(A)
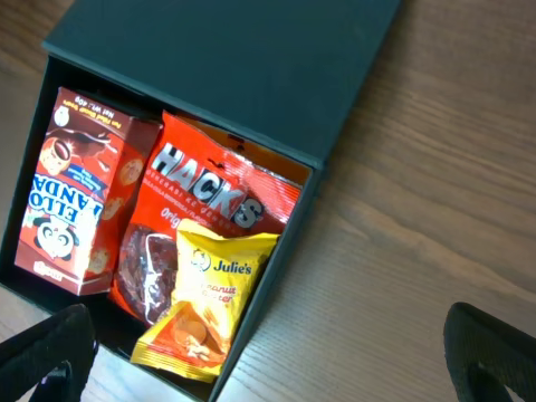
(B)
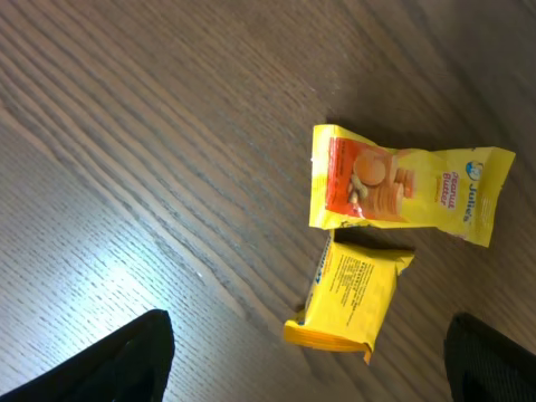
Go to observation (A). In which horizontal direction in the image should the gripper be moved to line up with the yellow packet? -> Left.
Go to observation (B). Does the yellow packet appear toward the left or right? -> Right.
